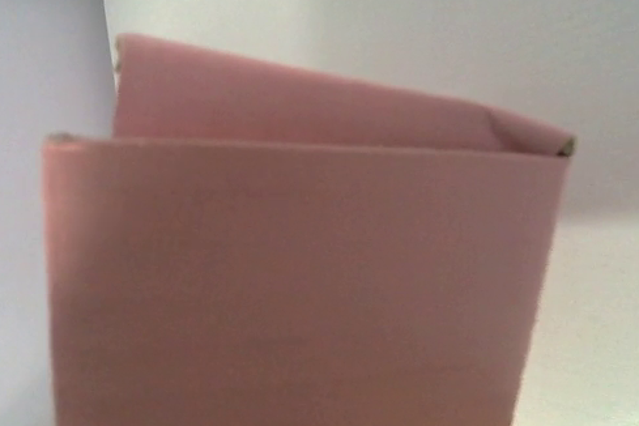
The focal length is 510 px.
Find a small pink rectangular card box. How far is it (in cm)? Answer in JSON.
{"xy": [298, 256], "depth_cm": 4.6}
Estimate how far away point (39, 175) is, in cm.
71.2
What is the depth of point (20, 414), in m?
0.697
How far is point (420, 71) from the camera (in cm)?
19.3
